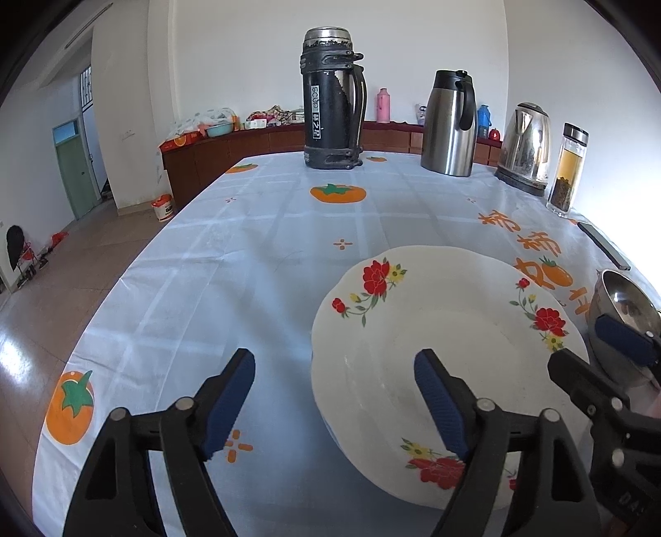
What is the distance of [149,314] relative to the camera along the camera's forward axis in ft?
0.638

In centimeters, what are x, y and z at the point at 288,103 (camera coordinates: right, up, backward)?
(-43.9, 179.0, -202.1)

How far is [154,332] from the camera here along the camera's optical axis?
0.584 feet

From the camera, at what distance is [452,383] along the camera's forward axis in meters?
0.083

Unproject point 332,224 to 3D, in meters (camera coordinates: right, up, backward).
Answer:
(-0.001, 0.073, -0.306)

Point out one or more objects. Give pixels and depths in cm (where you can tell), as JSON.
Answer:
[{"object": "black thermos", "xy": [330, 99], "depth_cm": 41.0}, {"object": "electric kettle", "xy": [526, 148], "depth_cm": 44.0}, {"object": "steel carafe", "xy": [450, 123], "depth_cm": 43.1}, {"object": "glass tea bottle", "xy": [565, 169]}]

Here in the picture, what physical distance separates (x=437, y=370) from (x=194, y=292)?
0.709ft

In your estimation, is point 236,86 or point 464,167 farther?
point 236,86

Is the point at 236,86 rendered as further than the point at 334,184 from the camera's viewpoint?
Yes

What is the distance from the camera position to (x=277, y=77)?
183.7cm

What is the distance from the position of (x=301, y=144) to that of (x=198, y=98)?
1.434 m

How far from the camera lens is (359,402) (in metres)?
0.106

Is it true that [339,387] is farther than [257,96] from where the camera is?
No

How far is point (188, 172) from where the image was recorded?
6.784 ft

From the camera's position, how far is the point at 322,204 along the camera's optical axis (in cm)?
35.5

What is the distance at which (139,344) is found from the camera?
0.166 metres

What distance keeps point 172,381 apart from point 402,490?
0.520ft

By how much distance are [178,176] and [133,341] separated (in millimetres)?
2654
